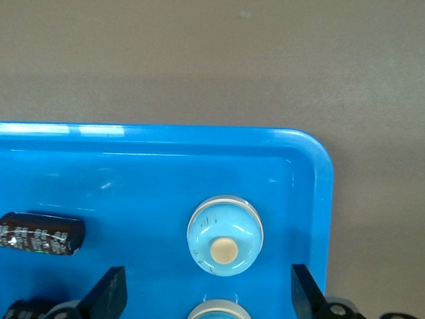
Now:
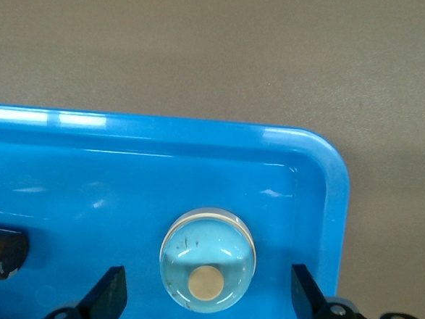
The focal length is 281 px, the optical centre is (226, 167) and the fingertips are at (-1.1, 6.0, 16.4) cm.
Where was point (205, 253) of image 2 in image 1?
[222, 229]
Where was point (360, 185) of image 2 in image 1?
[346, 171]
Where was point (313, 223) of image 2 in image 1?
[307, 203]
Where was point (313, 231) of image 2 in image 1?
[307, 210]
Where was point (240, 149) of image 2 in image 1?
[245, 147]
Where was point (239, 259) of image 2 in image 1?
[249, 233]
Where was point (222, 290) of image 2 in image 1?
[237, 256]
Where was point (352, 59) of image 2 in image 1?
[334, 69]
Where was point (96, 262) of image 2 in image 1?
[137, 241]
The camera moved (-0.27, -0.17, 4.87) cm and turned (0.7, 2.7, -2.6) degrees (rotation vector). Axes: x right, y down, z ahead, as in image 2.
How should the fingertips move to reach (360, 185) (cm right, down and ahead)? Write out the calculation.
In image 1: (346, 171)
Lens distortion: small
Without the rotation = (346, 171) rotated by (-0.7, -2.7, 2.6) degrees = (330, 179)
Parallax in x = 330 - 360 = -30 px
Pixels from centre = 330 - 226 = 104 px
Depth = (focal length × move right - pixels from centre × move ahead) / parallax = (281 × (-0.27) - 104 × 4.87) / (-30) = (-75.87 - 506.48) / (-30) = -582.35 / (-30) = 19.4 cm
Right of the camera = (x - centre x) × depth / focal length = (360 - 226) × 19.4 / 281 = 9.3 cm
Down from the camera = (y - centre y) × depth / focal length = (185 - 167) × 19.4 / 281 = 1.2 cm
From the fingertips = (right, down, depth) - fingertips = (9.3, 1.2, 19.4) - (-1.1, 6.0, 16.4) = (10.4, -4.8, 3.0) cm
Would the fingertips close on that exact spot? no
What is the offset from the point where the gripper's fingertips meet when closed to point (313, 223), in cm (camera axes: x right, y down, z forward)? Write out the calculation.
In image 1: (307, 203)
Lens distortion: small
Without the rotation = (307, 203) rotated by (-0.7, -2.7, 2.6) degrees = (291, 209)
Parallax in x = 291 - 313 = -22 px
Pixels from centre = 291 - 226 = 65 px
Depth = (focal length × move right - pixels from centre × move ahead) / parallax = (281 × (-0.27) - 65 × 4.87) / (-22) = (-75.87 - 316.55) / (-22) = -392.42 / (-22) = 17.8 cm
Right of the camera = (x - centre x) × depth / focal length = (313 - 226) × 17.8 / 281 = 5.5 cm
Down from the camera = (y - centre y) × depth / focal length = (223 - 167) × 17.8 / 281 = 3.5 cm
From the fingertips = (right, down, depth) - fingertips = (5.5, 3.5, 17.8) - (-1.1, 6.0, 16.4) = (6.6, -2.5, 1.4) cm
Would the fingertips close on that exact spot? no
